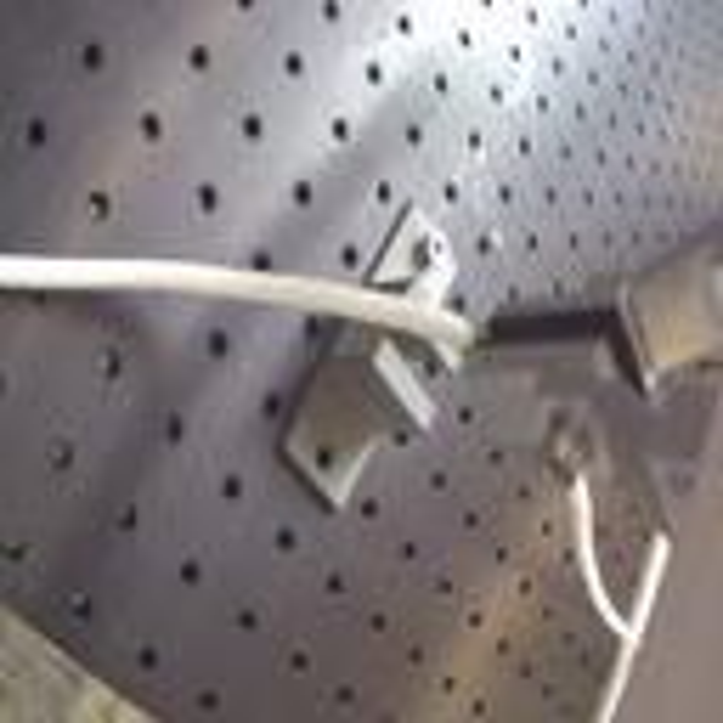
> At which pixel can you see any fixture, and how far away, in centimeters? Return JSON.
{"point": [364, 409], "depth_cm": 21.4}
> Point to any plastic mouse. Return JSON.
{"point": null}
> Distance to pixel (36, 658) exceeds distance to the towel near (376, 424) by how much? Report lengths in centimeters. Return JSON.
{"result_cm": null}
